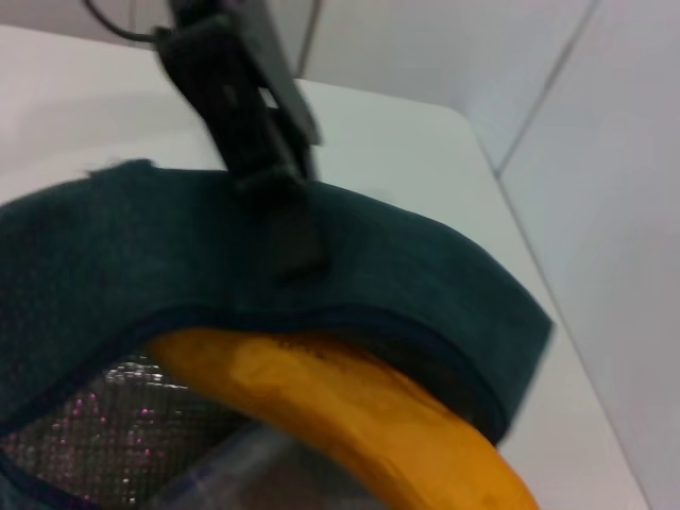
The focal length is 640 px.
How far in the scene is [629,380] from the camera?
460mm

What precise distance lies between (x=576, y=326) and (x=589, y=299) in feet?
0.09

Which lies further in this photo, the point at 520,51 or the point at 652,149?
the point at 520,51

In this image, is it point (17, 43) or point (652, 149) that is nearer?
point (652, 149)

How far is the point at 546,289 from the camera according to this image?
55.1cm

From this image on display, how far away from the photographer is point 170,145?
1.895ft

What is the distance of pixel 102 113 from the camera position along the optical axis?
1.907 feet

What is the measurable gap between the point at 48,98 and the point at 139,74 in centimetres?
9.5

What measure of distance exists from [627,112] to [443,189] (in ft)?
0.62

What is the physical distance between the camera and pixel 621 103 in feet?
1.54

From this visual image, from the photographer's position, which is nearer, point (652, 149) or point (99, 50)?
point (652, 149)

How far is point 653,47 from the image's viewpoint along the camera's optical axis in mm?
441

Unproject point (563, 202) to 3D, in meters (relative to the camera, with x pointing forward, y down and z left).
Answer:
(0.526, -0.044, -0.176)

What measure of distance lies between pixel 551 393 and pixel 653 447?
3.02 inches

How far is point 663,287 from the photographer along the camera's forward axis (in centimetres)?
43.2

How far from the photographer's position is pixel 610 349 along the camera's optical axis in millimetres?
477

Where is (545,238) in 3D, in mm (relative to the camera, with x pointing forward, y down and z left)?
(549, -16, -169)
